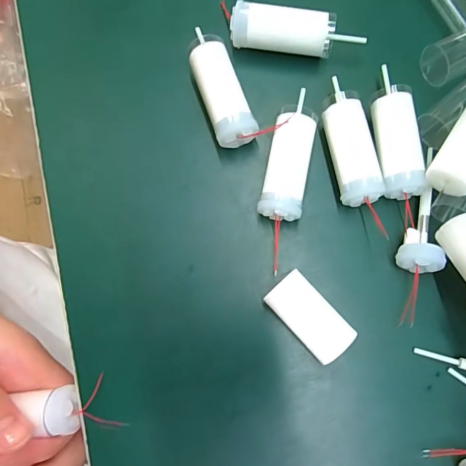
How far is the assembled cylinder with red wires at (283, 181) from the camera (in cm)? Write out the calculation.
Endpoints: (308, 110), (273, 275)
Real size: about 8.1 cm
Size in pixels = sqrt((308 - 273)^2 + (275 - 110)^2) = 169 px
Focal length: about 390 px
Distance from the camera = focal length * real size / size in pixels = 390 * 8.1 / 169 = 18.7 cm
